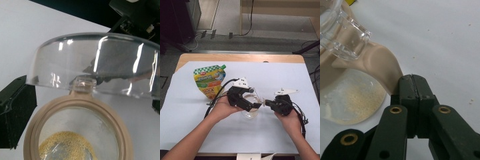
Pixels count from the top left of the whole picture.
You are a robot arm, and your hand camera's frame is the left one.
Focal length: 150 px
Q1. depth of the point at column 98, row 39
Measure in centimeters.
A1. Approx. 6.4 cm

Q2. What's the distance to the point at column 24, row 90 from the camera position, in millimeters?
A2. Approx. 83 mm

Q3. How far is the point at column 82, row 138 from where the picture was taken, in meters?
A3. Approx. 0.197 m

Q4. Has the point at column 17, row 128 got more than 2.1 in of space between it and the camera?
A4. Yes

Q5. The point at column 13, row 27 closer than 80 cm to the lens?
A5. Yes

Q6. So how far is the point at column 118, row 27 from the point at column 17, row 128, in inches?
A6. Approx. 6.0 in

